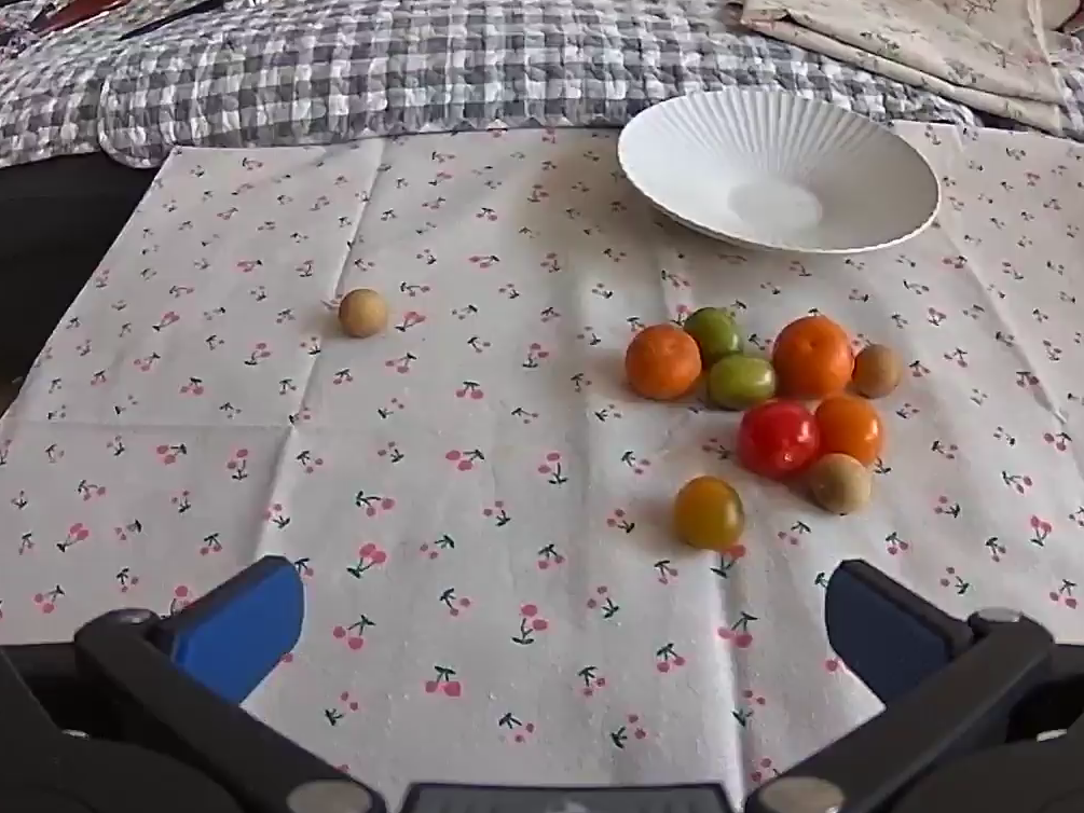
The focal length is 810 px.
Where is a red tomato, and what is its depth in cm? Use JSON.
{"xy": [778, 437], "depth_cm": 34.9}
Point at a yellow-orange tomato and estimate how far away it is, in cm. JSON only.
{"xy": [708, 512], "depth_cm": 32.7}
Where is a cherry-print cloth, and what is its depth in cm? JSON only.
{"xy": [468, 300], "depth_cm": 46.4}
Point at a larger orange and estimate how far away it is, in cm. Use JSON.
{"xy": [813, 356], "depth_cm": 38.1}
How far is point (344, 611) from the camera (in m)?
0.314
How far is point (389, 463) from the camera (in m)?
0.372
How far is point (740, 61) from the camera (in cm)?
61.5
